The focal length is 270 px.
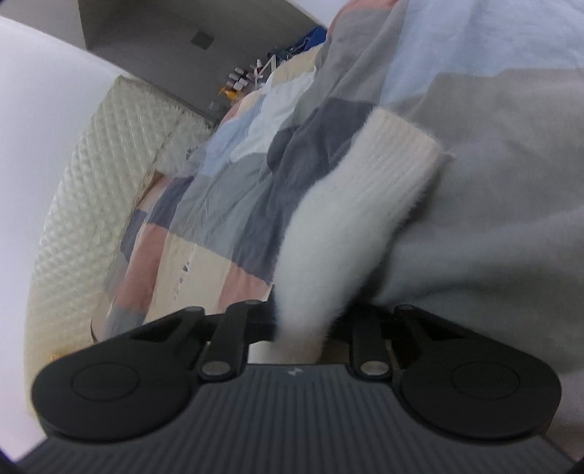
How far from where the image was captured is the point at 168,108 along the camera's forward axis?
0.979 meters

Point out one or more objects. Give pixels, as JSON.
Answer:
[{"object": "ribbed cuff", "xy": [387, 160]}]

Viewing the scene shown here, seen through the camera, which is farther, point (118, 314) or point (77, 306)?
point (77, 306)

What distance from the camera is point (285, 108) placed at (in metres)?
0.393

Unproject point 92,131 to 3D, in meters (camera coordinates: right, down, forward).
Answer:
(-0.846, -0.398, 0.830)

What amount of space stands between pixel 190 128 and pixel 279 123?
0.811 meters

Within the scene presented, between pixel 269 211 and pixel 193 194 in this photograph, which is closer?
pixel 269 211

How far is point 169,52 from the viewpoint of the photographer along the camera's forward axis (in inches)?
38.03

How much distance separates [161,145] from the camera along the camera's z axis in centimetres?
97.5

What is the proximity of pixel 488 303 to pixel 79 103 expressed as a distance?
1404mm

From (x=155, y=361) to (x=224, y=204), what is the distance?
40.1cm

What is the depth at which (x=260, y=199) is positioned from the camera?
0.318 m

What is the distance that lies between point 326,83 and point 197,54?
3.719 feet

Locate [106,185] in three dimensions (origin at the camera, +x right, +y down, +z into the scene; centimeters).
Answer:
(-76.1, -16.9, 87.7)

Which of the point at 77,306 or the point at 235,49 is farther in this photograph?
the point at 235,49

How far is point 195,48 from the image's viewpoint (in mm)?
1031

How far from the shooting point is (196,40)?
3.368 ft

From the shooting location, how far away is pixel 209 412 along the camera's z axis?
0.043 metres
